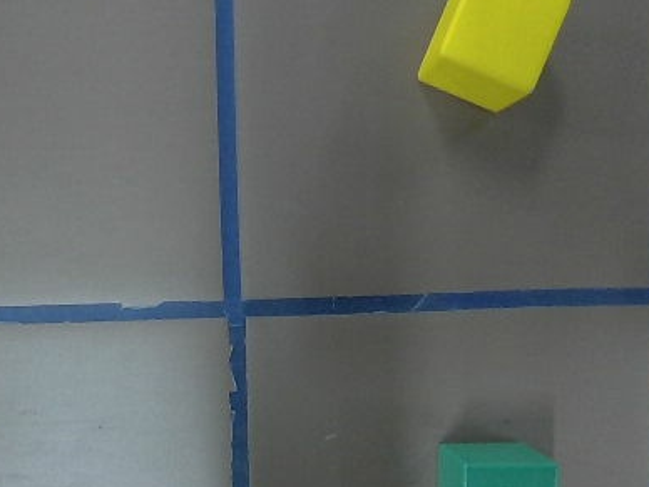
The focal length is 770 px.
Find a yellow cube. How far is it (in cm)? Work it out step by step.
Position in the image: (495, 34)
Opposite edges: (443, 15), (546, 58)
Apparent size = sqrt((546 - 443)**2 + (58 - 15)**2) = 112 px
Actual size ~ 5.4 cm
Depth = focal length * actual size / apparent size = 770 * 5.4 / 112 = 37.1 cm
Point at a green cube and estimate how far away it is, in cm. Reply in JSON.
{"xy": [495, 486], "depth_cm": 39.3}
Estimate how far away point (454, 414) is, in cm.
43.9
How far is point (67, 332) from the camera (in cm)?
43.5
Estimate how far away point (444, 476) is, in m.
0.432
